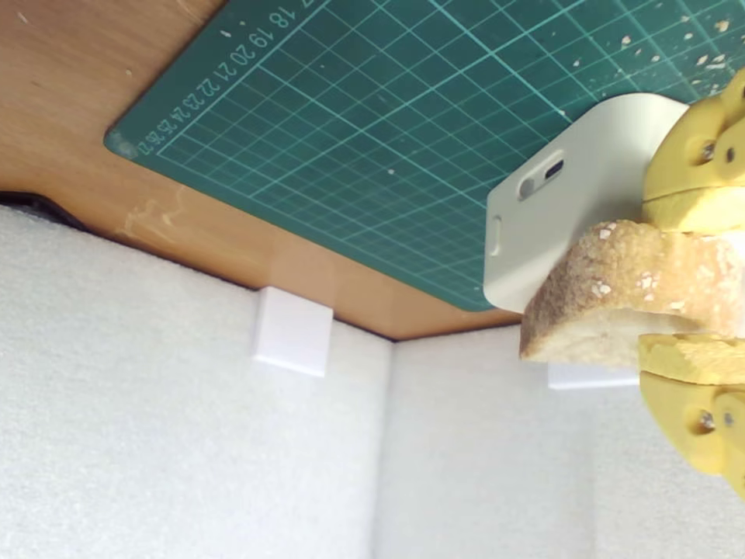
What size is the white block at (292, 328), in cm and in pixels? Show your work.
True span ~ 6.7 cm
Endpoints: (287, 368), (297, 296)
Span in the image = sqrt((297 - 287)**2 + (368 - 296)**2) = 73 px
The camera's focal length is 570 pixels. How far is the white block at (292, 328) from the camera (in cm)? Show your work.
Distance = focal length * true span / span in the image = 570 * 6.7 / 73 = 52.3 cm
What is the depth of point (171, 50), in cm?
25.4
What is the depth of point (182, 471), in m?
0.454
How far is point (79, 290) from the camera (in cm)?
42.9
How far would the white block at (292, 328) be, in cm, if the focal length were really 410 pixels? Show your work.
Distance = focal length * true span / span in the image = 410 * 6.7 / 73 = 37.6 cm
